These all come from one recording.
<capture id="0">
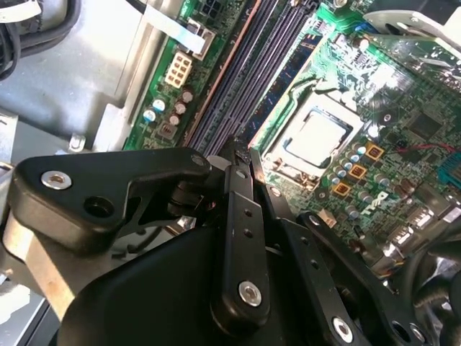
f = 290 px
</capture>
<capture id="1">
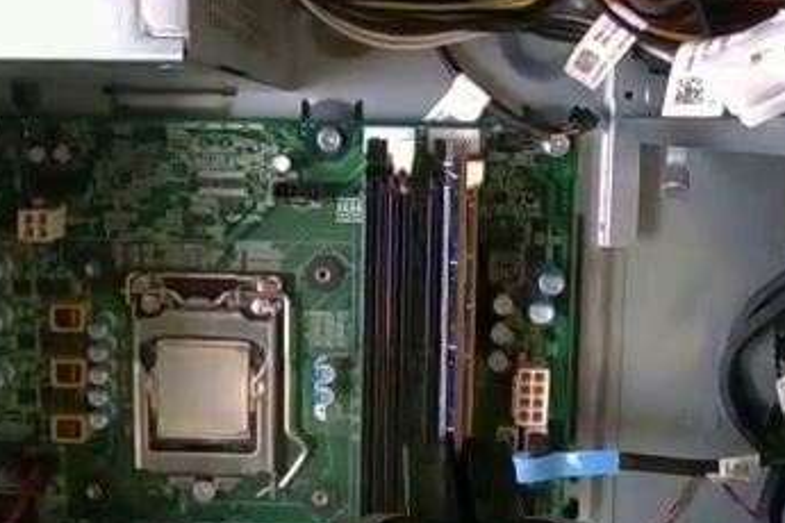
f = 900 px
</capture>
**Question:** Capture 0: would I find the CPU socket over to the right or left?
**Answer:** Right.

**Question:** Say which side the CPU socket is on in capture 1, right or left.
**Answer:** Left.

